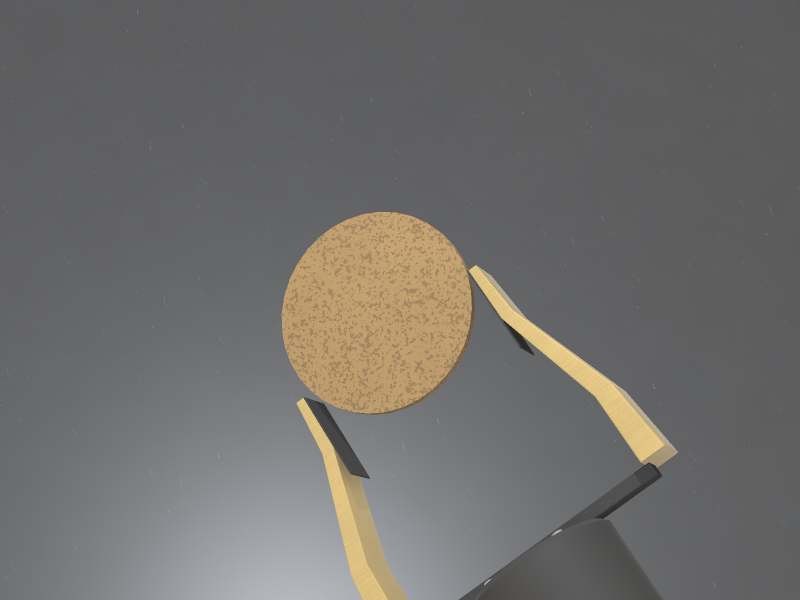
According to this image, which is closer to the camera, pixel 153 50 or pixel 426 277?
pixel 426 277

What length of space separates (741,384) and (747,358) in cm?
3.2

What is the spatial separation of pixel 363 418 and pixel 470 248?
0.237 metres

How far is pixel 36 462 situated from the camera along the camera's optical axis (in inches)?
60.43

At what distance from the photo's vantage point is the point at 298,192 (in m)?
1.723

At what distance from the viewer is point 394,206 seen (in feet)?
5.600

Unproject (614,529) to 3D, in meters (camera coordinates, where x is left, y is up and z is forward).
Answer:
(-0.087, -0.093, 0.634)

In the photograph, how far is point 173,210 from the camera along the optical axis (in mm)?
1714

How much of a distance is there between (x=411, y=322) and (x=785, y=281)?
1.028 metres

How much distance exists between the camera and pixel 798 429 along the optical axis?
5.014 ft

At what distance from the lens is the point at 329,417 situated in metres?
0.697

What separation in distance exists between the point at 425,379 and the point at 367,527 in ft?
0.225

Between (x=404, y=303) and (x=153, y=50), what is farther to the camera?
(x=153, y=50)

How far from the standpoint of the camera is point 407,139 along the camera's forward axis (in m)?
1.762

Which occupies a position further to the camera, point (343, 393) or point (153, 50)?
point (153, 50)

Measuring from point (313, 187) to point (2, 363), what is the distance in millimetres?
384

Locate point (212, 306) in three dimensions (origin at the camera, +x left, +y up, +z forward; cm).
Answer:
(19.6, -0.7, 163.7)

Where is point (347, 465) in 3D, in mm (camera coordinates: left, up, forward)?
(23, -71, 673)

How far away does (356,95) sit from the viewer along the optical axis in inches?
71.02

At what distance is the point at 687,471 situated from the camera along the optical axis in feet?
4.939

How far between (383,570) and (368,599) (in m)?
0.020
